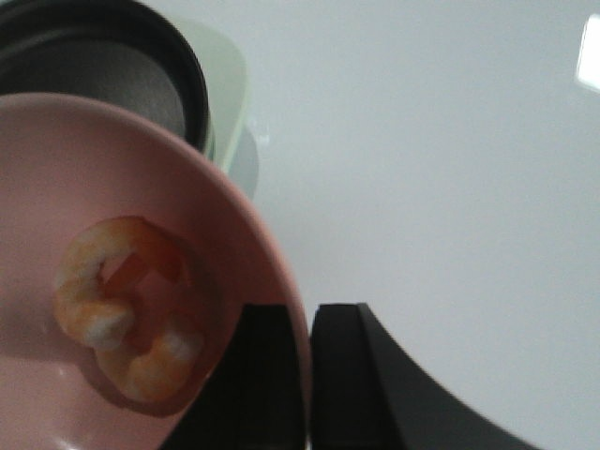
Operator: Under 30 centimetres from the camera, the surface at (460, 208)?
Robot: no
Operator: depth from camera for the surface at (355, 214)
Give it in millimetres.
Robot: 353
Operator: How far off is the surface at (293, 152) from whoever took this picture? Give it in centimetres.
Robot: 36.4
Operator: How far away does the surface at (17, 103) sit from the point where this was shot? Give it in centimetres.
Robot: 11.8
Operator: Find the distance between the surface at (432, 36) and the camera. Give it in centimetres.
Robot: 40.7
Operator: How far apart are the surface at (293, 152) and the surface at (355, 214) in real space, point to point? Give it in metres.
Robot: 0.069
